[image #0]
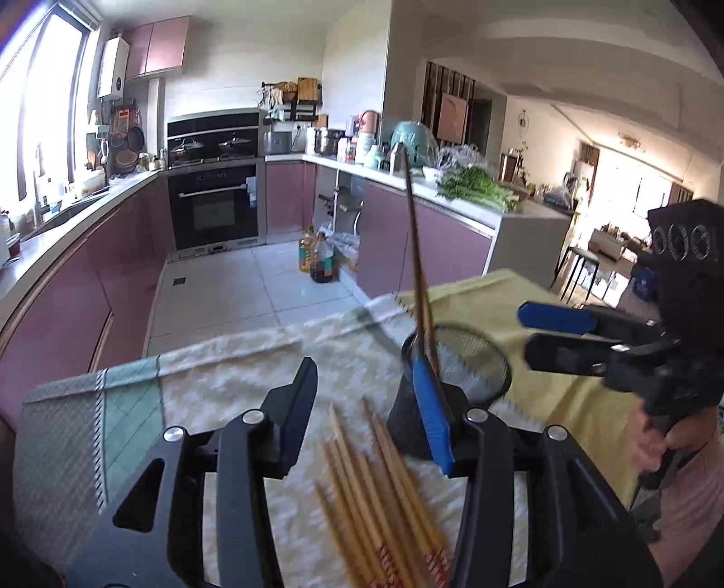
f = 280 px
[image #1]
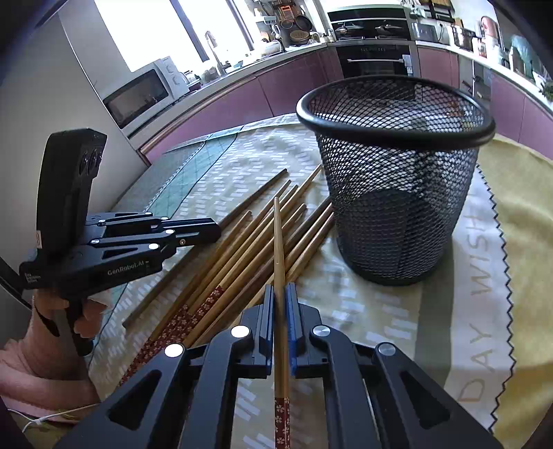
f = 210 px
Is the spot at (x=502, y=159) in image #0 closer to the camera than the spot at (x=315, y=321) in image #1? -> no
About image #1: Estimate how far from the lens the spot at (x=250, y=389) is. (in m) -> 0.103 m
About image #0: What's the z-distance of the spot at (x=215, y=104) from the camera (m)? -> 1.879 m
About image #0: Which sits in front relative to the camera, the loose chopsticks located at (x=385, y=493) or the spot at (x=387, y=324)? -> the loose chopsticks located at (x=385, y=493)
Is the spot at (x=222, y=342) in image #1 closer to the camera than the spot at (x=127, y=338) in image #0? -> yes
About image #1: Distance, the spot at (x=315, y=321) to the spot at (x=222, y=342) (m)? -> 0.039 m
